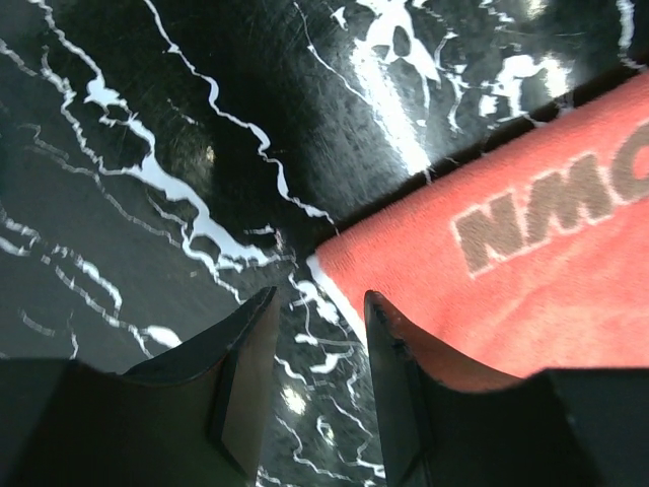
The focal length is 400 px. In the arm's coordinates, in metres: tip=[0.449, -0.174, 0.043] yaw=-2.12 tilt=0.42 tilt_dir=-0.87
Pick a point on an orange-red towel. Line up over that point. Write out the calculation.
Orange-red towel: pixel (514, 258)
Going straight down, the gripper lands at: (313, 263)
Error right in the picture ≈ 0.089 m
Error up in the picture ≈ 0.002 m
Picture right, in the arm's axes = (cos(yaw), sin(yaw)) = (cos(-2.12), sin(-2.12)) = (-0.522, -0.853)
Picture up, in the arm's axes = (-sin(yaw), cos(yaw)) = (0.853, -0.522)
Move = error right × picture right + error up × picture up = 0.089 × (-0.522, -0.853) + 0.002 × (0.853, -0.522) = (-0.045, -0.077) m
New position = tip + move = (0.449, -0.174) + (-0.045, -0.077) = (0.404, -0.251) m
Distance to move = √((-0.045)² + (-0.077)²) = 0.089 m
Lined up already (within 0.02 m)? 0.089 ≥ 0.02, so no
